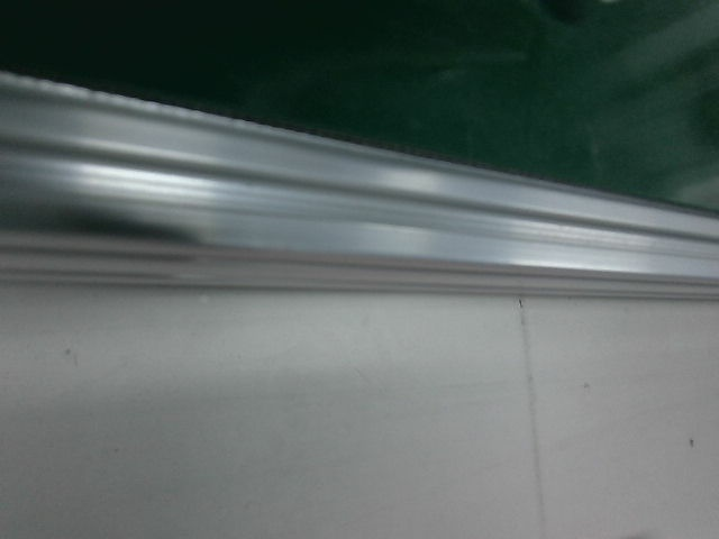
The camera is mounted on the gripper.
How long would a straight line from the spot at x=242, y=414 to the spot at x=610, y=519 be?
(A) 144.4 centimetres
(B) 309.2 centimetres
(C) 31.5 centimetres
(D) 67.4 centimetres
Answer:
(C) 31.5 centimetres
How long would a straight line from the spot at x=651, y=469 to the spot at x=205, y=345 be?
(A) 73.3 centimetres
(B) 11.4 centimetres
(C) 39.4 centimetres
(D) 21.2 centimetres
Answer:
(C) 39.4 centimetres
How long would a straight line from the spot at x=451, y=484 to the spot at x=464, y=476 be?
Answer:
1.2 centimetres
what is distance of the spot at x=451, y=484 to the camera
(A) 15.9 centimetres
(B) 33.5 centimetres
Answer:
(B) 33.5 centimetres
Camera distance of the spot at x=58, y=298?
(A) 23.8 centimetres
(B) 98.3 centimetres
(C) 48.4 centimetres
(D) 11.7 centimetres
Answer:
(A) 23.8 centimetres
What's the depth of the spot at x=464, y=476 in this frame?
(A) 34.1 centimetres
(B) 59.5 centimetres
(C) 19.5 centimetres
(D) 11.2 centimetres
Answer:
(A) 34.1 centimetres
